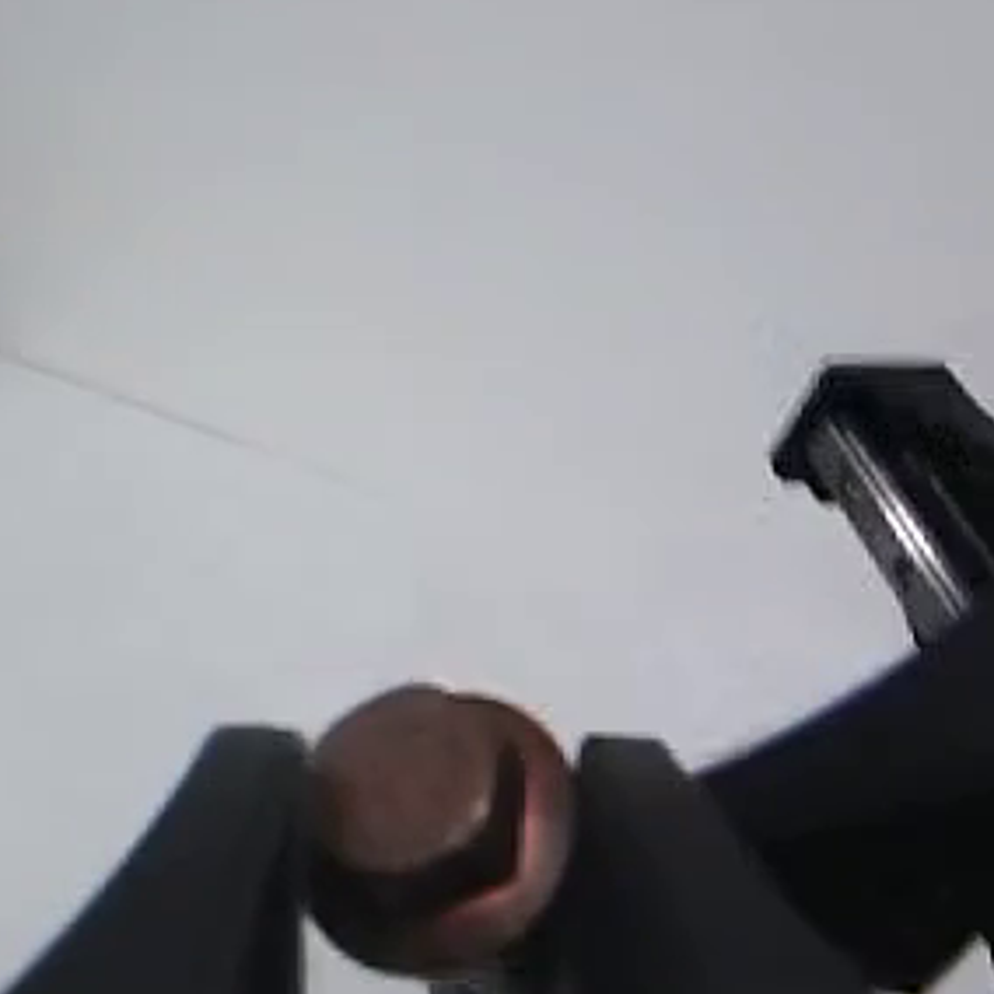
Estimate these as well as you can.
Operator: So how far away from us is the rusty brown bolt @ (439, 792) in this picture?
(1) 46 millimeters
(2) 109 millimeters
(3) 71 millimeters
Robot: 2
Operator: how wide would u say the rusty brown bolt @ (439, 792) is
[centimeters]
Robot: 1.6 centimeters
